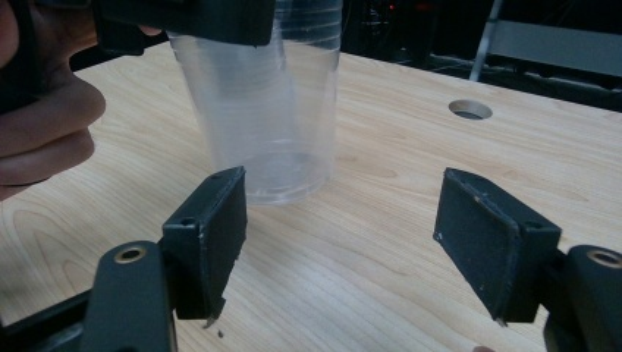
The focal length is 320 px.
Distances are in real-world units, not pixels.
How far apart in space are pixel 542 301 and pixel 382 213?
19.1cm

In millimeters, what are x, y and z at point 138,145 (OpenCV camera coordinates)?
(-185, -32, 342)

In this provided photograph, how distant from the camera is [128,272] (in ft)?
0.198

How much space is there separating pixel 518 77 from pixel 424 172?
1.924 metres

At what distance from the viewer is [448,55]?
199.2 centimetres

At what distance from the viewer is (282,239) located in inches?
9.52

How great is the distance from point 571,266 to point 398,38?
85.01 inches

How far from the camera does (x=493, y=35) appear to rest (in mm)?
1431

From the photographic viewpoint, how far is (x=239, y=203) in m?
0.094

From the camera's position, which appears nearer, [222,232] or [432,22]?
[222,232]

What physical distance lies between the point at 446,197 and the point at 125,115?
411 millimetres

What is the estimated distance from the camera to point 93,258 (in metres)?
0.231

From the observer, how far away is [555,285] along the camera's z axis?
0.066 meters

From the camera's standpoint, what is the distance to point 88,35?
16.1cm

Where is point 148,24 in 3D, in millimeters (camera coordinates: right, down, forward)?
(-38, -36, 75)

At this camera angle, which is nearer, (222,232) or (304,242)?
(222,232)

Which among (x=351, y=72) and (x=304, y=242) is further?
(x=351, y=72)
